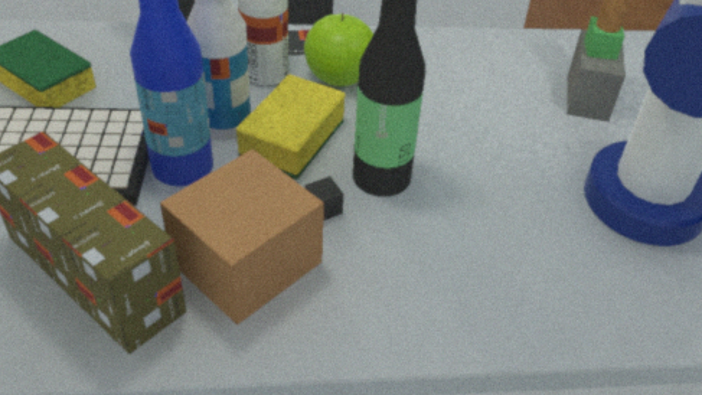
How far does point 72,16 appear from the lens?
2530 millimetres

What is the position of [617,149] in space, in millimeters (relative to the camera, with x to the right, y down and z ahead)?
(274, -50, 744)

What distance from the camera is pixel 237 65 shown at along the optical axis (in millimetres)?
721

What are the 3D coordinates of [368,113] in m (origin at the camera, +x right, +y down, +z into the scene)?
(0.016, -0.076, 0.664)

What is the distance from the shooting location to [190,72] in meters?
0.65

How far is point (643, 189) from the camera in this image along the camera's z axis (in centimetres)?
68.8

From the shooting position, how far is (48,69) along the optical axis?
793mm

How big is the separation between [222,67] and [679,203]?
0.46 metres

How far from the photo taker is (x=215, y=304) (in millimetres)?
633

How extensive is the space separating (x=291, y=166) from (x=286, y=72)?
0.532 feet

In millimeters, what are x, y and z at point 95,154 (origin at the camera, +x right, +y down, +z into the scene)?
(-248, -42, 735)

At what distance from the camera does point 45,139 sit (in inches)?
24.84

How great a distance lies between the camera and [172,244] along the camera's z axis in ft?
1.85

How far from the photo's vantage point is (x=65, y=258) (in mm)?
580

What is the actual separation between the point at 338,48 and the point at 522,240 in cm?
28.7
